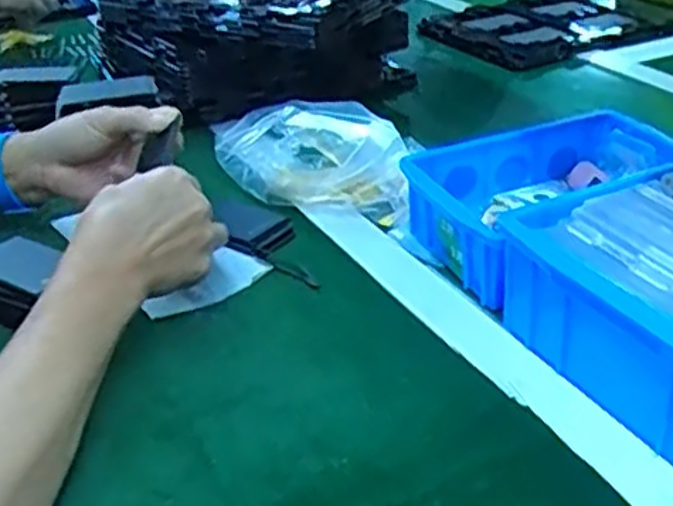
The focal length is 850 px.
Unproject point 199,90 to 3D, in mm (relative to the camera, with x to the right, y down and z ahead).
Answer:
(-136, -161, 850)

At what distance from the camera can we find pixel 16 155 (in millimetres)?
651

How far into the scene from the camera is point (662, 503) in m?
0.410

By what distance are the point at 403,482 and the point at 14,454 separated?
0.607ft

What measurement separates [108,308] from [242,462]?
4.47 inches

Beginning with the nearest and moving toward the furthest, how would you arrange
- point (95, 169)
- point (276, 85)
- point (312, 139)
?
point (95, 169)
point (312, 139)
point (276, 85)

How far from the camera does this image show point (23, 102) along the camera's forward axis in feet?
2.668

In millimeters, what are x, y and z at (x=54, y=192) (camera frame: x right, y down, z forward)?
(-219, -47, 670)

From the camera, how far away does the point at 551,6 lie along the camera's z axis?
1.244m

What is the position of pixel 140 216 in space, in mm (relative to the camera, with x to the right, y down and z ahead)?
(-117, -22, 515)

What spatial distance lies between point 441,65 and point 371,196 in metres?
0.430

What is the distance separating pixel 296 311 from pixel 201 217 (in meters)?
0.096

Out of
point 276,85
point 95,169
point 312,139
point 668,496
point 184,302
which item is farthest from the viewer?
point 276,85

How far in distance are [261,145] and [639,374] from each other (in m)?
0.408

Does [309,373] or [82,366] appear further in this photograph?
[309,373]

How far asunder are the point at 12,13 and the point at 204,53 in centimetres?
44.7

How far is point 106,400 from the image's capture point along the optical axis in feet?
1.562

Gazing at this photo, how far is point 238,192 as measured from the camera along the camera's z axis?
71.4 cm

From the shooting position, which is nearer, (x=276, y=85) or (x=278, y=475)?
(x=278, y=475)

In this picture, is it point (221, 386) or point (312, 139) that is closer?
point (221, 386)

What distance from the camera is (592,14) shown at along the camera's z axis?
1.249 m

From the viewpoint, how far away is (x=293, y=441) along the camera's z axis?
468mm

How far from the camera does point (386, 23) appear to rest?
3.218 feet
